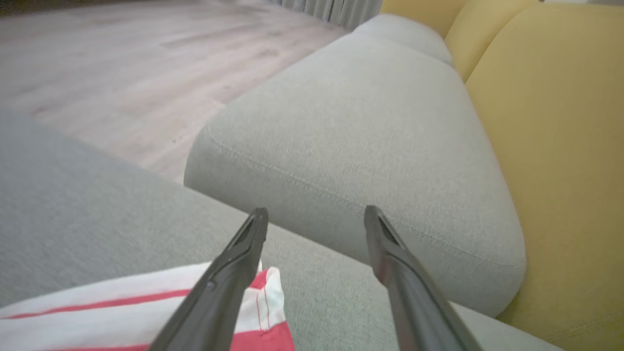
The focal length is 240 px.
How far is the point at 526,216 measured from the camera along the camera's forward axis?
410mm

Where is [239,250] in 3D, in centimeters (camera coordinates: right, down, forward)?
(-2.5, 1.9, 8.3)

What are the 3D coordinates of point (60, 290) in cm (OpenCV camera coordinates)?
(-15.7, 6.0, 14.2)

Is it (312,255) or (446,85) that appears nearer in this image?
(312,255)

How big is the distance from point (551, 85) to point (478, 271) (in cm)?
48.6

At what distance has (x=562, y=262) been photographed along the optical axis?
1.050 ft

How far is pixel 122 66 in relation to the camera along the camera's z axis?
108.1 cm

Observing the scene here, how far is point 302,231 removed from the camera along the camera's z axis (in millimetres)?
356

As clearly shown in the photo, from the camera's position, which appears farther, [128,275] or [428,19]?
[428,19]

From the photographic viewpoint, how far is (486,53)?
952 millimetres

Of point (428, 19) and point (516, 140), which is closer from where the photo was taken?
point (516, 140)

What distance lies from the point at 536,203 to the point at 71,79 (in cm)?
155.7

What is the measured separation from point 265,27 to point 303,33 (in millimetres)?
360

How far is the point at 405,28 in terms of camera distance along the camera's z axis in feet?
4.75

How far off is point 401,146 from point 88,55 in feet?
4.97

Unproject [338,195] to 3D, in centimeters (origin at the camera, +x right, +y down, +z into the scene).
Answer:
(3.6, 0.0, 33.3)

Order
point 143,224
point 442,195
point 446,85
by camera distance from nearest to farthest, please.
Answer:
1. point 143,224
2. point 442,195
3. point 446,85

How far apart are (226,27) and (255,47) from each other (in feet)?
1.41

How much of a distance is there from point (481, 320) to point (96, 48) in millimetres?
1774

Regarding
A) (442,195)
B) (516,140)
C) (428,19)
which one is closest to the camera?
(442,195)

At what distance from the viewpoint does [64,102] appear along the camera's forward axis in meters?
0.84

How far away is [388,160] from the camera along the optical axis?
0.37 m

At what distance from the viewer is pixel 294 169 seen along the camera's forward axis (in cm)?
34.2
